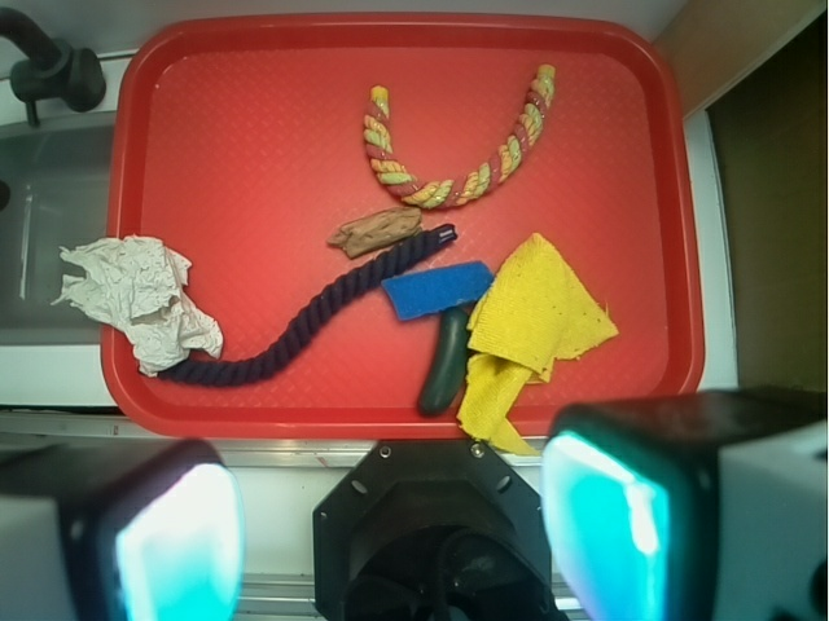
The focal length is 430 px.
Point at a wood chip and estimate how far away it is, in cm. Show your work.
Pixel: (376, 232)
Endpoints: (335, 246), (422, 215)
Size in pixels = √((422 - 335)² + (246 - 215)²) = 92 px
Physical size ≈ 6.4 cm
Depth = focal length × physical size / size in pixels = 430 × 6.4 / 92 = 29.9 cm
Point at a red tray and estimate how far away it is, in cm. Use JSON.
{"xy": [246, 130], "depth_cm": 30.5}
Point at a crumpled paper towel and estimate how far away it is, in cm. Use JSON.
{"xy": [136, 300], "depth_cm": 26.3}
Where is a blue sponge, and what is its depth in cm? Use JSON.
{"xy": [438, 289], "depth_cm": 27.6}
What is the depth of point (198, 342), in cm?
27.3
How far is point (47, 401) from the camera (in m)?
0.287
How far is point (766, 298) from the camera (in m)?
0.274
